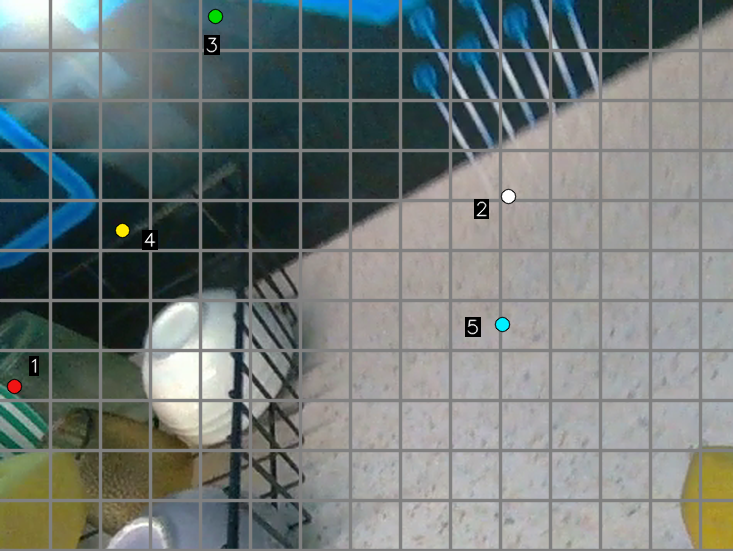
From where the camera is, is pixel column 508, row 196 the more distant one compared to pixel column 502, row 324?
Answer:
yes
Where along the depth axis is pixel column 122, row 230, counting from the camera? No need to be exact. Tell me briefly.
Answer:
Its depth is about 50cm.
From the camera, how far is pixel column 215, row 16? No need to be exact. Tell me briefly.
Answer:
39cm, roughly.
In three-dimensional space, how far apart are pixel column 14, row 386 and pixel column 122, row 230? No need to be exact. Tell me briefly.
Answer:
Roughly 15cm.
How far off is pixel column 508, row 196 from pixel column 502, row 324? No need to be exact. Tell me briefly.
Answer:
About 11cm.
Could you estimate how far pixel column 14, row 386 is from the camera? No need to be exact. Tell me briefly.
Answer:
42cm or so.
